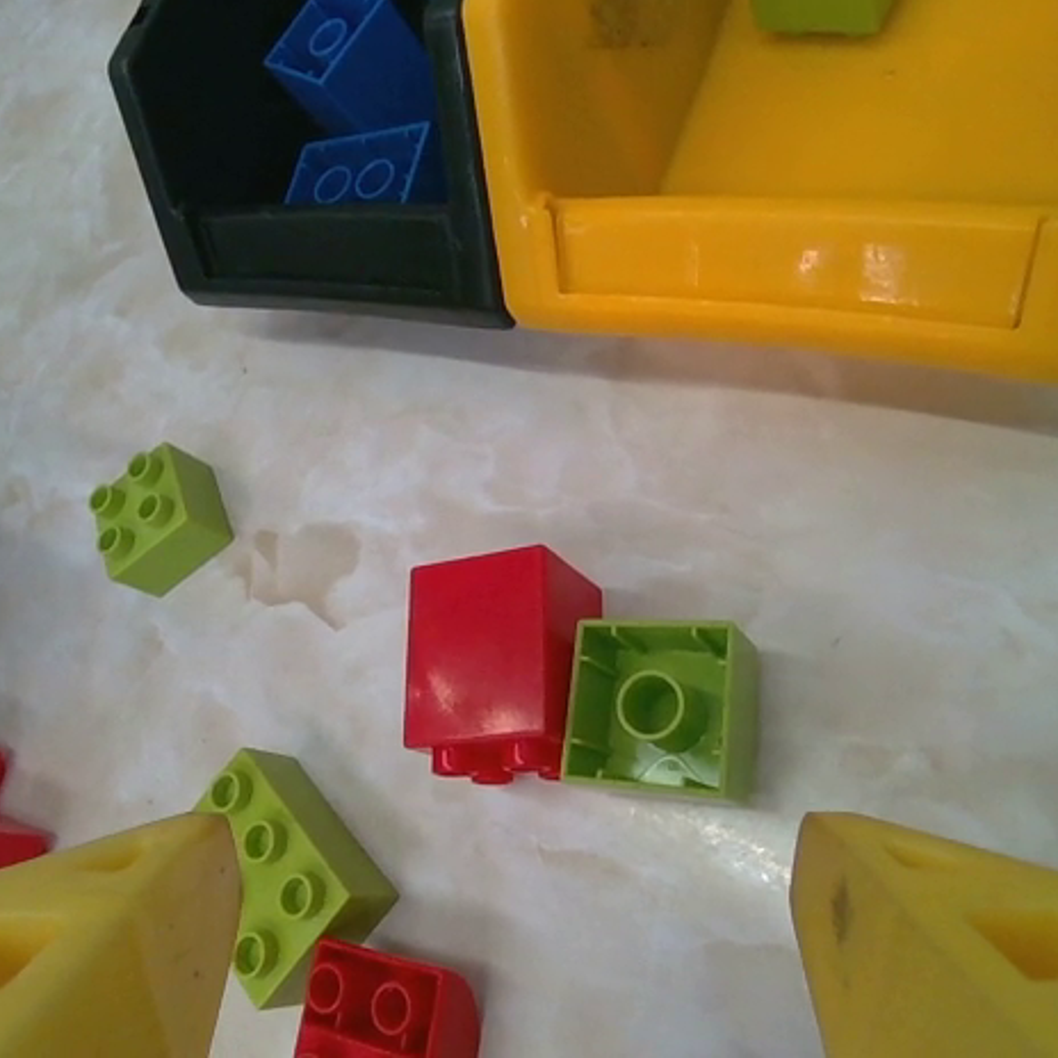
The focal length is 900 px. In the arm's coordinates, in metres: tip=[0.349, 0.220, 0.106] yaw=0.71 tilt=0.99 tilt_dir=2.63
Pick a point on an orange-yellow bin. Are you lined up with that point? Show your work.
Orange-yellow bin: pixel (796, 263)
Going straight down, the gripper lands at: (745, 898)
Error right in the image ~ 0.032 m
Error up in the image ~ 0.107 m
Image right, in the arm's axes = (cos(yaw), sin(yaw)) = (cos(0.71), sin(0.71)) = (0.758, 0.652)
Image up, in the arm's axes = (-sin(yaw), cos(yaw)) = (-0.652, 0.758)
Move = error right * image right + error up * image up = 0.032 * (0.758, 0.652) + 0.107 * (-0.652, 0.758) = (-0.046, 0.102) m
Target = tip + move = (0.349, 0.220) + (-0.046, 0.102) = (0.303, 0.322) m
Length of the move = sqrt((-0.046)**2 + 0.102**2) = 0.112 m
Lined up (within 0.02 m)? 0.112 >= 0.02, so no
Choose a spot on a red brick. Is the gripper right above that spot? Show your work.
Red brick: pixel (491, 648)
Going straight down, the gripper lands at: (745, 898)
Error right in the image ~ -0.037 m
Error up in the image ~ 0.045 m
Image right, in the arm's axes = (cos(yaw), sin(yaw)) = (cos(0.71), sin(0.71)) = (0.758, 0.652)
Image up, in the arm's axes = (-sin(yaw), cos(yaw)) = (-0.652, 0.758)
Move = error right * image right + error up * image up = -0.037 * (0.758, 0.652) + 0.045 * (-0.652, 0.758) = (-0.057, 0.010) m
Target = tip + move = (0.349, 0.220) + (-0.057, 0.010) = (0.292, 0.230) m
Length of the move = sqrt((-0.057)**2 + 0.010**2) = 0.058 m
Lined up (within 0.02 m)? 0.058 >= 0.02, so no
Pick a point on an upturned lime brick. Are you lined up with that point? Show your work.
Upturned lime brick: pixel (660, 705)
Going straight down, the gripper lands at: (745, 898)
Error right in the image ~ -0.010 m
Error up in the image ~ 0.035 m
Image right, in the arm's axes = (cos(yaw), sin(yaw)) = (cos(0.71), sin(0.71)) = (0.758, 0.652)
Image up, in the arm's axes = (-sin(yaw), cos(yaw)) = (-0.652, 0.758)
Move = error right * image right + error up * image up = -0.010 * (0.758, 0.652) + 0.035 * (-0.652, 0.758) = (-0.030, 0.020) m
Target = tip + move = (0.349, 0.220) + (-0.030, 0.020) = (0.319, 0.240) m
Length of the move = sqrt((-0.030)**2 + 0.020**2) = 0.036 m
Lined up (within 0.02 m)? 0.036 >= 0.02, so no
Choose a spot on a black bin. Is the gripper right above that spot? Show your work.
Black bin: pixel (329, 256)
Going straight down, the gripper lands at: (745, 898)
Error right in the image ~ -0.080 m
Error up in the image ~ 0.155 m
Image right, in the arm's axes = (cos(yaw), sin(yaw)) = (cos(0.71), sin(0.71)) = (0.758, 0.652)
Image up, in the arm's axes = (-sin(yaw), cos(yaw)) = (-0.652, 0.758)
Move = error right * image right + error up * image up = -0.080 * (0.758, 0.652) + 0.155 * (-0.652, 0.758) = (-0.162, 0.065) m
Target = tip + move = (0.349, 0.220) + (-0.162, 0.065) = (0.187, 0.285) m
Length of the move = sqrt((-0.162)**2 + 0.065**2) = 0.175 m
Lined up (within 0.02 m)? 0.175 >= 0.02, so no
